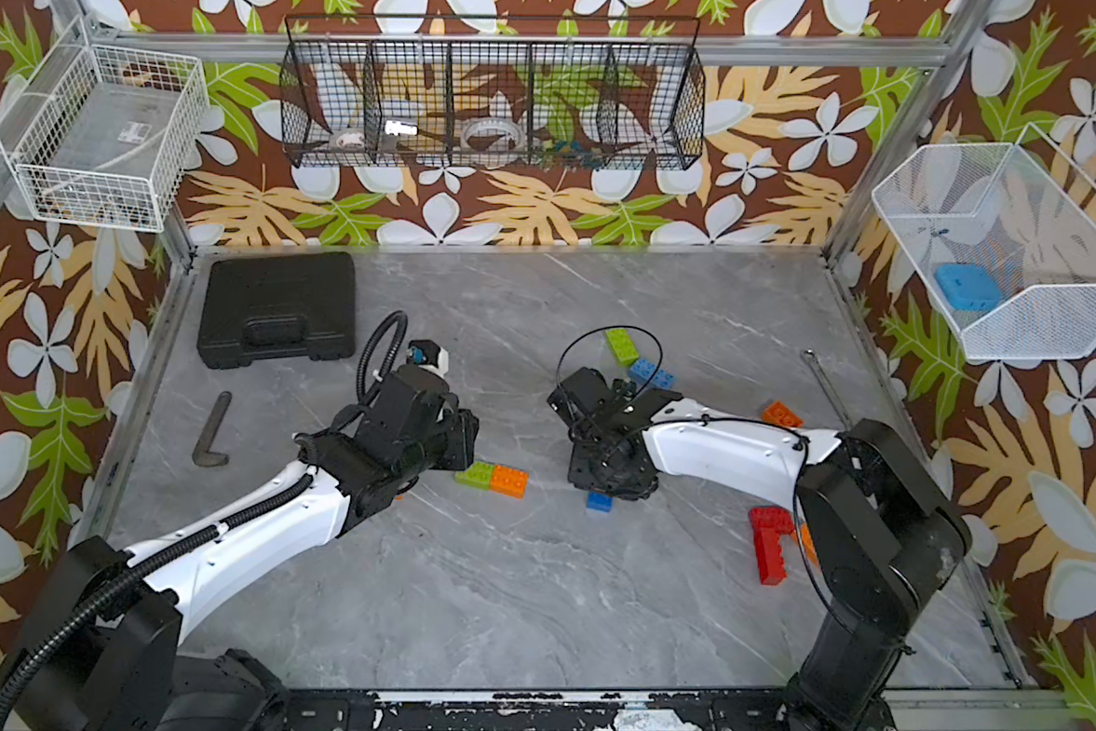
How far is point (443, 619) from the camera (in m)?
0.841
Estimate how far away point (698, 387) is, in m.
1.051
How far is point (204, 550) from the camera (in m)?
0.482
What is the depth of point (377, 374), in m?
0.661
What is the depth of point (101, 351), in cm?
101.4
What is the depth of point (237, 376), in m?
1.061
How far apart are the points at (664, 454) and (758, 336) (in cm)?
55.2
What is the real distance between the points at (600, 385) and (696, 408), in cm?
13.2
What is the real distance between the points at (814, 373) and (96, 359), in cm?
108.7
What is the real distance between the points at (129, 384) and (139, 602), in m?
0.736
